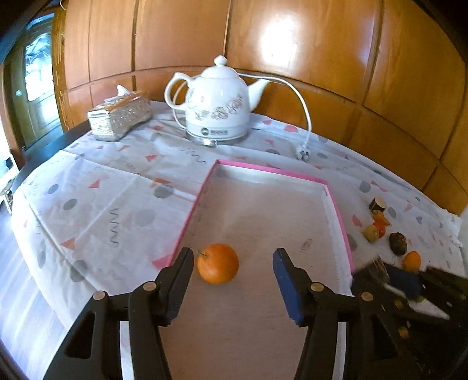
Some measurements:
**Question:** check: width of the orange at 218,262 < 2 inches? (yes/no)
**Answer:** Yes

